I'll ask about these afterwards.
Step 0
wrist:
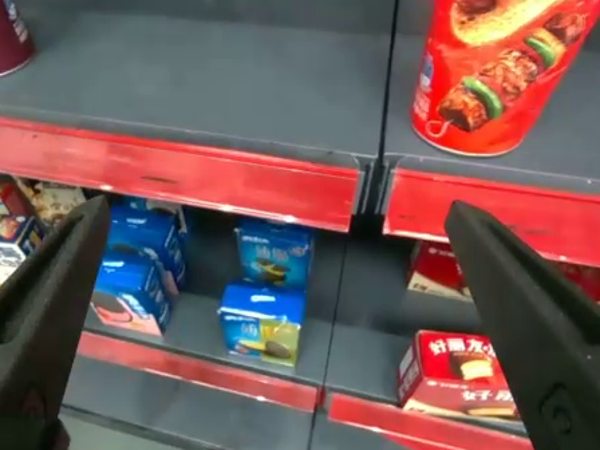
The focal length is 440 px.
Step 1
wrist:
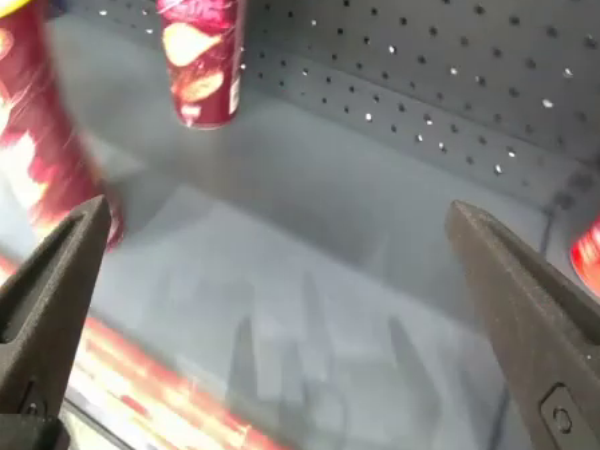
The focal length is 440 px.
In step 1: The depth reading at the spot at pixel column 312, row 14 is fifteen inches.
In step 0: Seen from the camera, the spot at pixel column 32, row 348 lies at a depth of three inches.
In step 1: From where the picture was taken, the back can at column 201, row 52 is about fifteen inches away.
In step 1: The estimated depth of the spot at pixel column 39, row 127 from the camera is ten inches.
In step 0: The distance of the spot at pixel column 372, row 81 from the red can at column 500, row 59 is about four inches.
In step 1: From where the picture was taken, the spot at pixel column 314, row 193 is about seventeen inches away.
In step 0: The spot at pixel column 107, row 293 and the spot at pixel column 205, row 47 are fourteen inches apart.
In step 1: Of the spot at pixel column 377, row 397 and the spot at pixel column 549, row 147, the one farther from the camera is the spot at pixel column 549, row 147.
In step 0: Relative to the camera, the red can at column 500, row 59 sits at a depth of nine inches.
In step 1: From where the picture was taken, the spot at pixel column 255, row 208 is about sixteen inches away.
